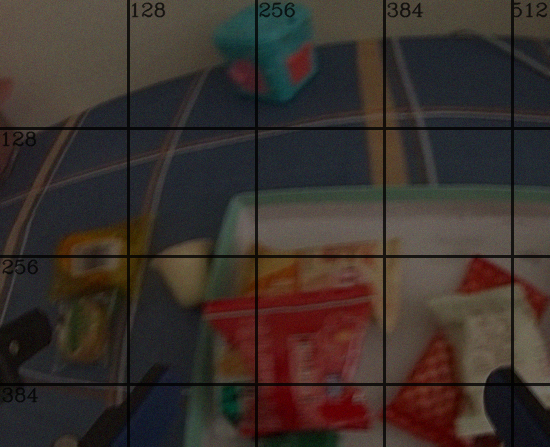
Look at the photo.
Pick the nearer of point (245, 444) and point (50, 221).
point (245, 444)
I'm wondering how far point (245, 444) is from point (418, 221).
approx. 18.7 cm
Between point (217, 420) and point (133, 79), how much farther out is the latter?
approx. 27.8 cm
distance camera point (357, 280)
approx. 18.7 cm
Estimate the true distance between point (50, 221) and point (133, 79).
approx. 22.1 cm
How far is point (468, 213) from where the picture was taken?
approx. 23.0 cm
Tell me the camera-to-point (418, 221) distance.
approx. 24.1 cm
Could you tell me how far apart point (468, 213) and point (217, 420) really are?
approx. 21.1 cm
